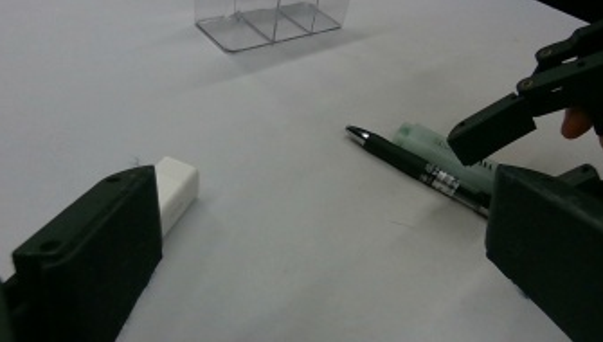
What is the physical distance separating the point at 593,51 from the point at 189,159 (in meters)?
0.21

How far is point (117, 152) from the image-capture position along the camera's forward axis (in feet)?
0.69

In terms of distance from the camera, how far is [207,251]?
17.8 centimetres

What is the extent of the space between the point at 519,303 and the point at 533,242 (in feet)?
0.43

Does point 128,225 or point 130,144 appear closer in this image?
point 128,225

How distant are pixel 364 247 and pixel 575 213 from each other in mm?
128

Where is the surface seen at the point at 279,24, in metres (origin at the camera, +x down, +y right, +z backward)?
(-0.119, -0.018, -0.311)

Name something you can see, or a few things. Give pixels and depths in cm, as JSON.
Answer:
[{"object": "small white block", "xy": [175, 186], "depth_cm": 17.6}]

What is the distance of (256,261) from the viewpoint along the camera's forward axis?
17.9 cm

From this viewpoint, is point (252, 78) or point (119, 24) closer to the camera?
point (252, 78)

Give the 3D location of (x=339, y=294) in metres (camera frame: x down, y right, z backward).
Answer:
(0.054, 0.017, -0.175)

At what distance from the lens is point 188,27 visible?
1.045 feet

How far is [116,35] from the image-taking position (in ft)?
0.96

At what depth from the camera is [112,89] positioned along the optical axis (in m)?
0.25

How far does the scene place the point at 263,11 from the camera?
292 millimetres

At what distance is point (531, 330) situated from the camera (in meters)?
0.18

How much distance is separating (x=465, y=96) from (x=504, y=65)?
0.287 ft

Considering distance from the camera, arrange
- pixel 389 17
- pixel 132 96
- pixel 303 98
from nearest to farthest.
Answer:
pixel 132 96
pixel 303 98
pixel 389 17
